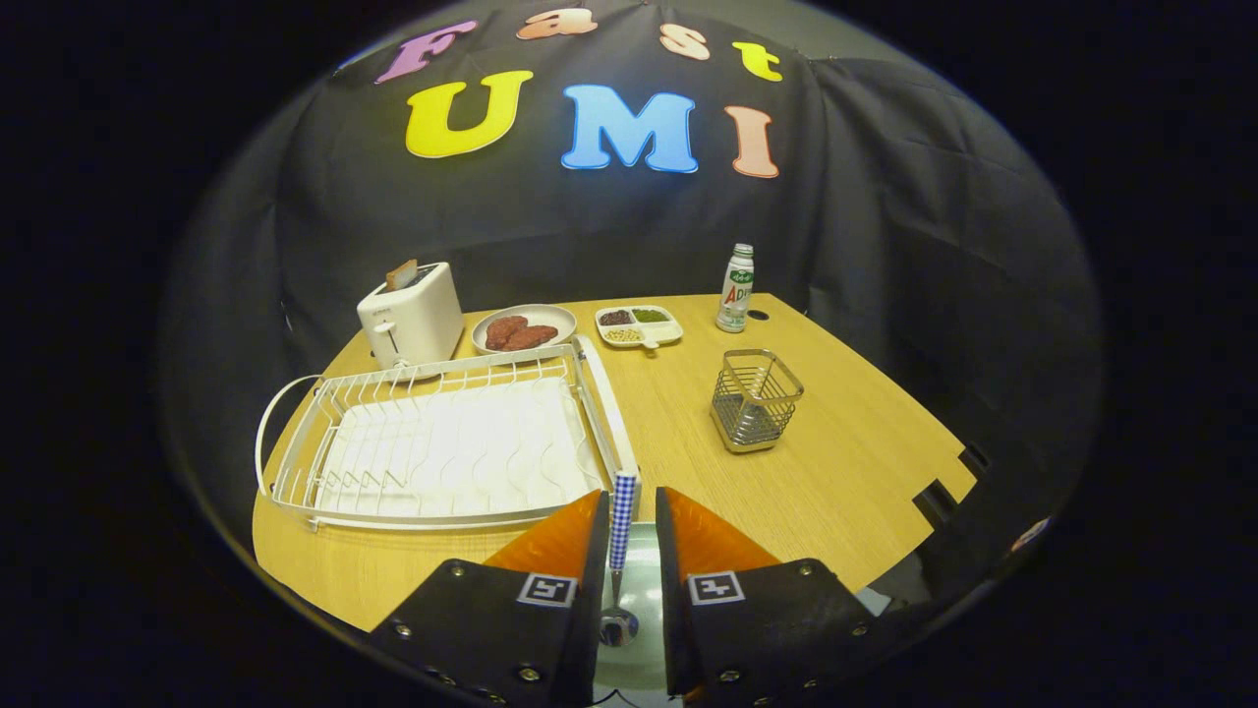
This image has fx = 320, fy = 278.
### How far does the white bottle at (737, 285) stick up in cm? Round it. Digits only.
19

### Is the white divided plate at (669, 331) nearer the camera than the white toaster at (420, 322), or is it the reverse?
white toaster

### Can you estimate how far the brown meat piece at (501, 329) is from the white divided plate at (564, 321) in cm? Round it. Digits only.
12

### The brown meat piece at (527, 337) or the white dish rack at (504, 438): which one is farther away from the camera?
brown meat piece

